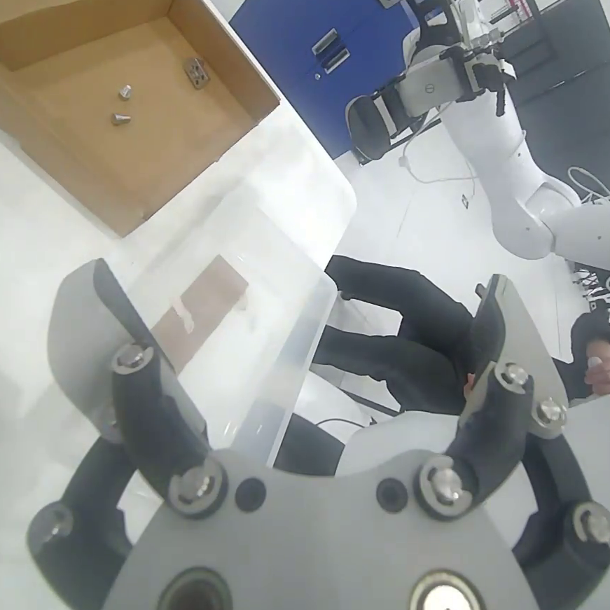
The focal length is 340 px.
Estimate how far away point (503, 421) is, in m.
0.073
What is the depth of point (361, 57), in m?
1.122
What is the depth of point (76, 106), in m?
0.378
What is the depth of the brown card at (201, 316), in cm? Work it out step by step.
Physical size ≈ 5.9 cm
Opposite edges: (180, 299), (215, 328)
Apparent size = √((215 − 180)² + (328 − 299)²) = 45 px
Distance = focal length × physical size ÷ apparent size = 340 × 5.9 ÷ 45 = 44.6 cm
